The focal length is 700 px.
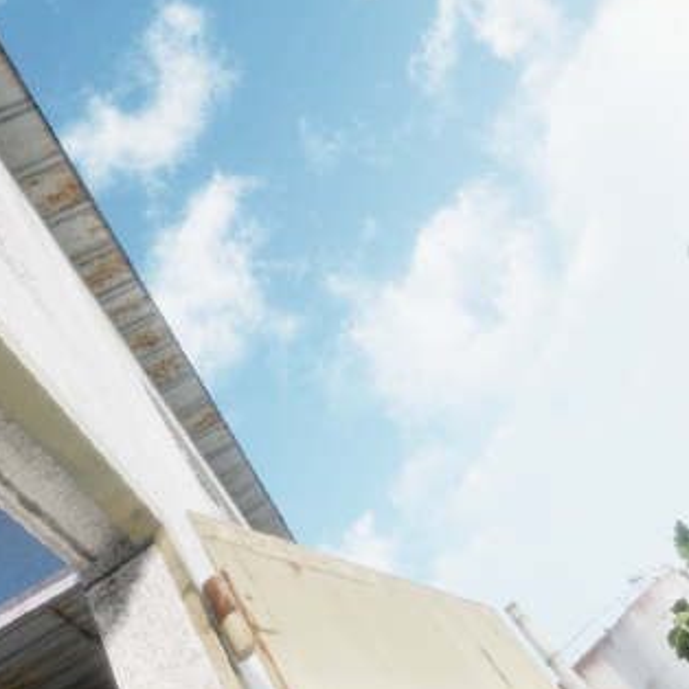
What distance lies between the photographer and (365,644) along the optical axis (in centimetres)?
233

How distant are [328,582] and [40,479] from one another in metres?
1.09

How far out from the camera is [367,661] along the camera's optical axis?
224 cm

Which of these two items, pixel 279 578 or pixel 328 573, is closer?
pixel 279 578

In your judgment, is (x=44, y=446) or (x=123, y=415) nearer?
(x=44, y=446)

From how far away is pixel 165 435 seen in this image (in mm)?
4705

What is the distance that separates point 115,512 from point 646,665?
88.7 meters

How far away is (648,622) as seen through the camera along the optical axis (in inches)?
3097

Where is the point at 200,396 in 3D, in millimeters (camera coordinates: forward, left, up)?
(7821, 1526, -473)

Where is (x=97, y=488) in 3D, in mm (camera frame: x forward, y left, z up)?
(1803, 590, -324)

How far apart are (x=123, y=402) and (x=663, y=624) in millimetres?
86952

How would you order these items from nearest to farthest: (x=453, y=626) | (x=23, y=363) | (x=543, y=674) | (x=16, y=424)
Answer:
(x=23, y=363), (x=16, y=424), (x=453, y=626), (x=543, y=674)

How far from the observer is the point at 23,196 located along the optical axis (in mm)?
4944

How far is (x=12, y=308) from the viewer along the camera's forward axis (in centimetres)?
195

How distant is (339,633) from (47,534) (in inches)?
35.1

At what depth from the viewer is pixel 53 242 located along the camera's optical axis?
523 cm

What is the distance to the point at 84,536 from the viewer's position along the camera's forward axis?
1937 mm

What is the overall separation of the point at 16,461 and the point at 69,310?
6.20ft

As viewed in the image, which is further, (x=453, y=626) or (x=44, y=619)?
(x=44, y=619)

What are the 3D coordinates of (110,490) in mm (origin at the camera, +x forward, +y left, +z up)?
(1834, 568, -335)

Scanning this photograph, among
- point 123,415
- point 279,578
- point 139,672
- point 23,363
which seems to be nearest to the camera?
point 23,363

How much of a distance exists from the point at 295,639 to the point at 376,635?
561 mm

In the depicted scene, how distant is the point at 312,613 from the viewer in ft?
7.19
